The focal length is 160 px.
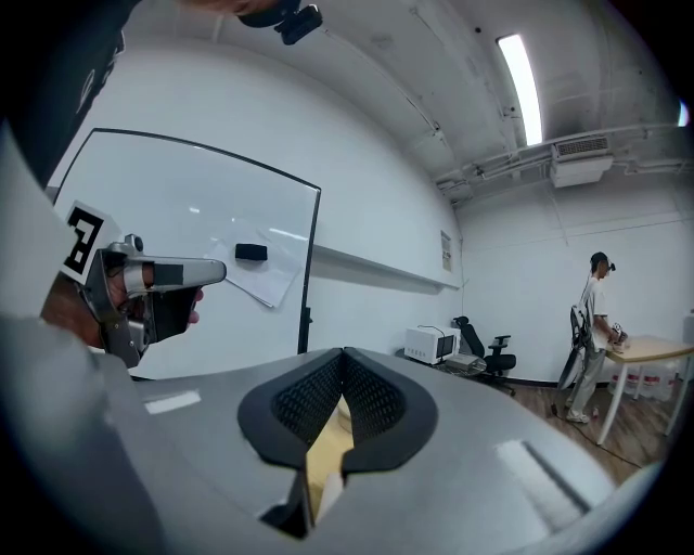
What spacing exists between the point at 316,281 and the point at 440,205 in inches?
93.70

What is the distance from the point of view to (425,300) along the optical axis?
1.949m

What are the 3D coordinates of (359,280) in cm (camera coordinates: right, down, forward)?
(9.6, 4.8, 131.2)

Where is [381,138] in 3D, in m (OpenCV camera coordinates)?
(0.377, -1.523, 1.514)

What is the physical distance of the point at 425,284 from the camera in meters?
1.993

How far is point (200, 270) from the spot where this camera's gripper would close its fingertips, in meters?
0.164

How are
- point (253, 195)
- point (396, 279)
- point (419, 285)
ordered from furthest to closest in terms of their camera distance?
point (419, 285), point (396, 279), point (253, 195)

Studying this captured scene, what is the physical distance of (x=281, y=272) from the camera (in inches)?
24.30

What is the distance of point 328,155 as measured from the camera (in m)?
1.034

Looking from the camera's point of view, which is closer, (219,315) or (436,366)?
(219,315)

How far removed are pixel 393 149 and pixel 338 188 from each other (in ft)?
3.966

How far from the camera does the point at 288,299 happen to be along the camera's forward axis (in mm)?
633

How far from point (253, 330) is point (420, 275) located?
1.528 m

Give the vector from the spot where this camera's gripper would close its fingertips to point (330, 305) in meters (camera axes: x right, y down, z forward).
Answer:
(-0.112, 0.161, 1.017)

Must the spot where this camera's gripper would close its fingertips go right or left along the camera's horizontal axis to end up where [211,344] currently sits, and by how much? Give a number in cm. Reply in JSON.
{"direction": "left", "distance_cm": 45.8}

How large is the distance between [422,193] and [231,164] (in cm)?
209.6

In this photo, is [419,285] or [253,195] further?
[419,285]

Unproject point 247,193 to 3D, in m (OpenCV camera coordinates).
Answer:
(-0.394, -0.320, 0.557)

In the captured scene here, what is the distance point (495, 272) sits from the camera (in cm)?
213.3

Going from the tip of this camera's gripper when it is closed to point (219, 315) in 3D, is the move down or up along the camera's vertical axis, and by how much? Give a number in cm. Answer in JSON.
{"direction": "down", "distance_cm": 9.0}

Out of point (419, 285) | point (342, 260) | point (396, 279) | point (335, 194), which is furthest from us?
point (419, 285)

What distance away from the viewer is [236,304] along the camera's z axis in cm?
51.2

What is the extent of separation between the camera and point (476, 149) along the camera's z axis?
1.659 m

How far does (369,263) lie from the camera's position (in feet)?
4.253

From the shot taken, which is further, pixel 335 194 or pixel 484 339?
pixel 484 339

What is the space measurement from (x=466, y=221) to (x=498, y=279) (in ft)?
3.911

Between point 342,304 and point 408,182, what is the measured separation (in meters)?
1.578
